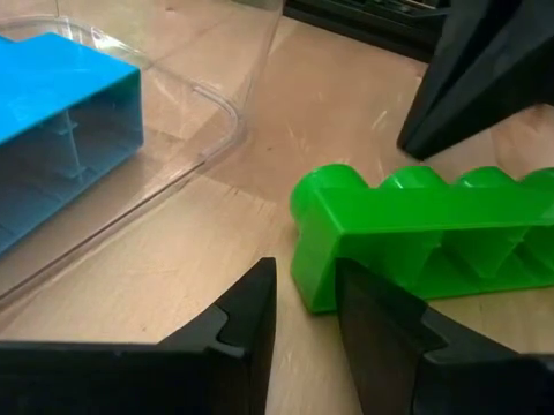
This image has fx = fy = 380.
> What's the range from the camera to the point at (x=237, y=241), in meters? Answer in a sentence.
The estimated depth of the point at (x=237, y=241) from the camera is 0.126 m.
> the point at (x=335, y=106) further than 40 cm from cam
No
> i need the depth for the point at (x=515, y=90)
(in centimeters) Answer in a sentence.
In this image, the depth of the point at (x=515, y=90) is roughly 12.5 cm.
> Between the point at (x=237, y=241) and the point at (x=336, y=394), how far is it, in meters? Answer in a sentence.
The distance from the point at (x=336, y=394) to the point at (x=237, y=241) is 0.055 m.
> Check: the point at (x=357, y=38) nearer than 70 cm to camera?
Yes
